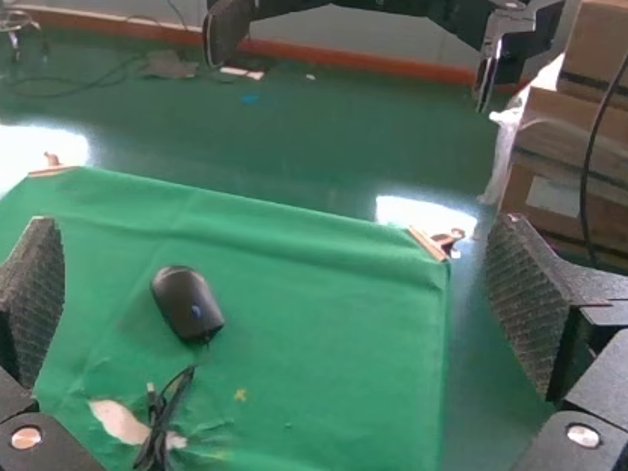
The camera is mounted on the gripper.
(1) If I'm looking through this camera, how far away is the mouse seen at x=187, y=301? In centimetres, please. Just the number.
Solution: 66.0
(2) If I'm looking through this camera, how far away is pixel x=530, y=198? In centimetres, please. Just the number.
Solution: 200.7
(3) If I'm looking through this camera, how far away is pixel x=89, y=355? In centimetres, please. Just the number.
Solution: 62.7
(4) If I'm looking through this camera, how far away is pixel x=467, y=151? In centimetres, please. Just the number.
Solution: 253.3
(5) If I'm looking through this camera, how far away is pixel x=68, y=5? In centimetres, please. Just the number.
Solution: 317.8
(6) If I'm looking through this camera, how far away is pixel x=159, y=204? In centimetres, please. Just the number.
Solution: 83.4
